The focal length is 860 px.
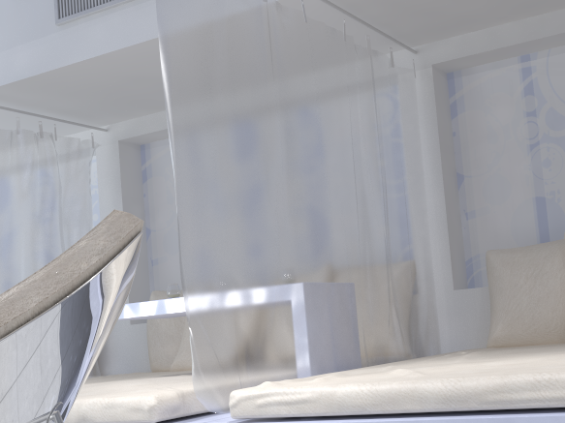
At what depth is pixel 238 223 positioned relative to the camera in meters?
2.99

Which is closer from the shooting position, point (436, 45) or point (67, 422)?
point (67, 422)

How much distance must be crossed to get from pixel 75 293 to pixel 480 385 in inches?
50.4

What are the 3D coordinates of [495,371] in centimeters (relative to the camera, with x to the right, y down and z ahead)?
(58, 44, 229)

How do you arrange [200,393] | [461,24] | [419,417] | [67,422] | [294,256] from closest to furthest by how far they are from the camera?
1. [419,417]
2. [200,393]
3. [67,422]
4. [294,256]
5. [461,24]

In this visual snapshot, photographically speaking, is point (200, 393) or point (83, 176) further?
point (83, 176)

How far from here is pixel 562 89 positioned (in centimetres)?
427

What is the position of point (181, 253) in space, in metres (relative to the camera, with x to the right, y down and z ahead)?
(-0.31, 0.13, 2.71)

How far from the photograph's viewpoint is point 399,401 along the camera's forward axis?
226 cm

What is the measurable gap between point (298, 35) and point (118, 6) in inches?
48.3

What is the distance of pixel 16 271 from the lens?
4927mm

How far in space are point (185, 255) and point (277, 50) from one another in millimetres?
1010

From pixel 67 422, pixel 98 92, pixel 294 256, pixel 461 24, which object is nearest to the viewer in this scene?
pixel 67 422

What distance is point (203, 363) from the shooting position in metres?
2.67

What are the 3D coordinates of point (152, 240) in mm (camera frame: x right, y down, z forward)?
(-841, 193, 5708)

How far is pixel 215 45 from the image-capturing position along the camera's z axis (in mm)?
3070

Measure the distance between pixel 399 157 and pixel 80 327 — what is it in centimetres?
310

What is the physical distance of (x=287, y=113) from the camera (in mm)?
3346

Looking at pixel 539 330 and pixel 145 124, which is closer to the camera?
pixel 539 330

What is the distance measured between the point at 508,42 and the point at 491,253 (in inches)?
41.7

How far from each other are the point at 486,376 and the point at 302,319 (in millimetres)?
1188

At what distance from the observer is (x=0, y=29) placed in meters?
4.80

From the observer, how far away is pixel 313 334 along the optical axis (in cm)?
327
